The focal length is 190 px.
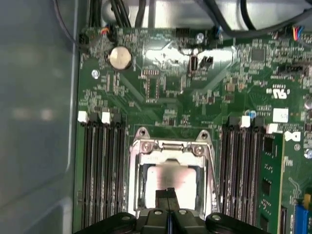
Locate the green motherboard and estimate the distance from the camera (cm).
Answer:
(165, 97), 17.6 cm

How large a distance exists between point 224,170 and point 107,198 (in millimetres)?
109

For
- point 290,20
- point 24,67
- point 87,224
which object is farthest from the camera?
point 87,224

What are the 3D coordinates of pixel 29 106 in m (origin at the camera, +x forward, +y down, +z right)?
(0.122, -0.008, -0.080)

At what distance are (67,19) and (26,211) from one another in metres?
0.148

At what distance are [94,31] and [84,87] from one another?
5.3 centimetres

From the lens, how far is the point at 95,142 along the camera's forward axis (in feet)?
0.579

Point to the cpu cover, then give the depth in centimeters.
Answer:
[171, 145], 17.0 centimeters

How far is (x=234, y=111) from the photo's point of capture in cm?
17.2

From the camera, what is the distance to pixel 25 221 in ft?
0.403

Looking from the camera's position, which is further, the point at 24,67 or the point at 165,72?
the point at 165,72

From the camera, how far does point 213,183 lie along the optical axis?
0.562 ft

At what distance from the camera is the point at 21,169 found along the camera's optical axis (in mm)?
117

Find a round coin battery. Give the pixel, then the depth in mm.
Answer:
(120, 58), 172 mm

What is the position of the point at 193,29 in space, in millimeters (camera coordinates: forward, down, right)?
(174, -81, 35)

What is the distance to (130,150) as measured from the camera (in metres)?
0.176

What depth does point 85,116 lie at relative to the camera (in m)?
0.163

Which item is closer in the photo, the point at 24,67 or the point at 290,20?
the point at 24,67

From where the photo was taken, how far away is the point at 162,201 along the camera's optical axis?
0.135 meters

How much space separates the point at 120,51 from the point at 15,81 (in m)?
0.089
